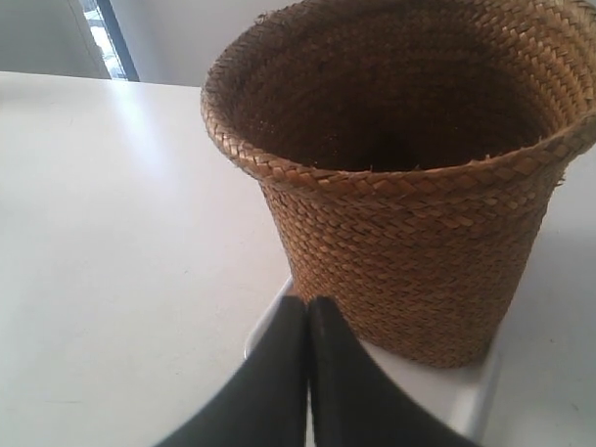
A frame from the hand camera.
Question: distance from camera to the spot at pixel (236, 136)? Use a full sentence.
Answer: Looking through the camera, the spot at pixel (236, 136) is about 27.1 cm away.

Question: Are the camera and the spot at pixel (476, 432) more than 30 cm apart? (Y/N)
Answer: Y

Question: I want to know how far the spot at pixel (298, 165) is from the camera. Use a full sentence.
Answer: The depth at the spot at pixel (298, 165) is 23.8 cm.

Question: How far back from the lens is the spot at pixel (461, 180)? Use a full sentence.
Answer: The spot at pixel (461, 180) is at a depth of 21.2 cm.

